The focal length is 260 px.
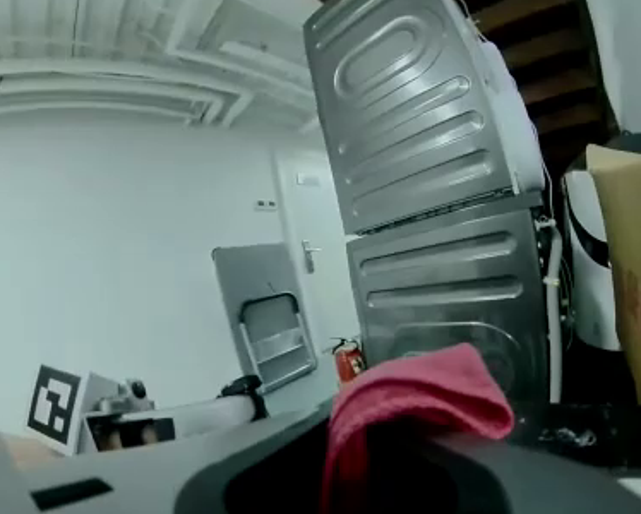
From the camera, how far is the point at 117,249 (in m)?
1.526

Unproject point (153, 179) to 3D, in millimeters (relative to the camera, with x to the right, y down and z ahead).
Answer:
(-1236, -591, 1765)

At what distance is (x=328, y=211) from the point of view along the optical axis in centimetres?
286.8

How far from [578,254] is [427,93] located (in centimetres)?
94.8

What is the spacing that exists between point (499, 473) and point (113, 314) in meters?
1.976

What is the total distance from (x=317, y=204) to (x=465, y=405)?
2.778m

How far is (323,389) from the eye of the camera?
6.199ft

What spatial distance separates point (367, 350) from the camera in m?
0.751

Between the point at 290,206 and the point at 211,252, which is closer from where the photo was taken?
the point at 211,252

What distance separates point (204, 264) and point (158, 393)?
0.964 m

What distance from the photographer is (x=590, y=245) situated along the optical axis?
0.722m

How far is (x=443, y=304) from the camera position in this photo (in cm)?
56.4

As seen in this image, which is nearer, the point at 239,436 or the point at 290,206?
the point at 239,436

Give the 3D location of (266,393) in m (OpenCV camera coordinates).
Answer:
(-0.409, 0.972, 1.713)

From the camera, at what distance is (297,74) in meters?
1.841

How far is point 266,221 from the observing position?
7.677 ft

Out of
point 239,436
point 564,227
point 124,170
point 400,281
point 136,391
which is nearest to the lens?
point 239,436
